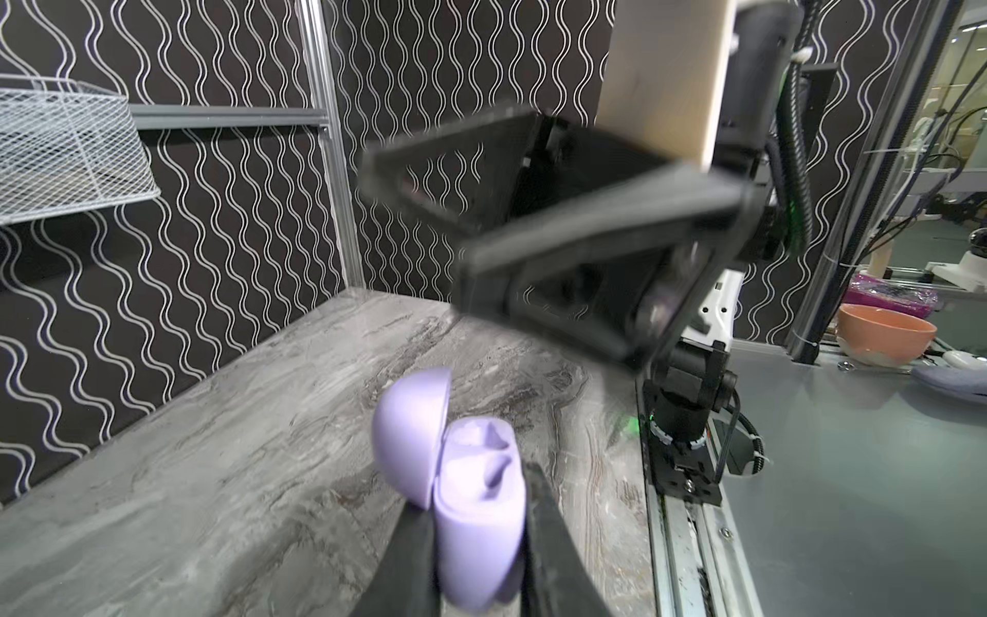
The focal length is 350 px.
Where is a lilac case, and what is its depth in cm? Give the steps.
Position in the image: (457, 468)
Opposite edges: (421, 507), (519, 456)
Size in the image = sqrt((519 - 421)**2 + (507 - 456)**2) = 110 px
True size ~ 2.3 cm
Depth = focal length * true size / size in the image = 350 * 2.3 / 110 = 7.3 cm
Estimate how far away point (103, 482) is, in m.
0.429
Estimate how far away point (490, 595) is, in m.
0.068
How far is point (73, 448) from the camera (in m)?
0.481
